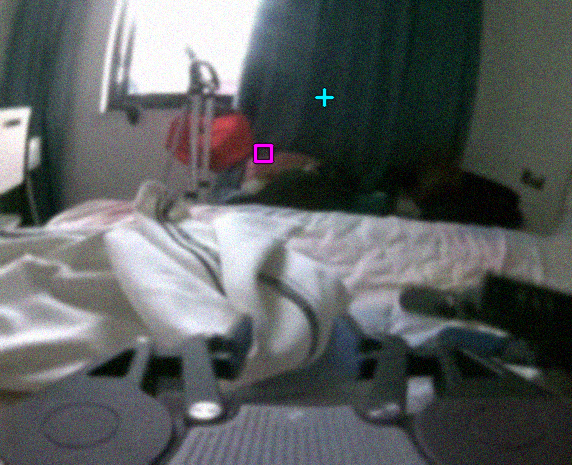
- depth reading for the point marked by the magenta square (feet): 5
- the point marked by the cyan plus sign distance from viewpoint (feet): 5
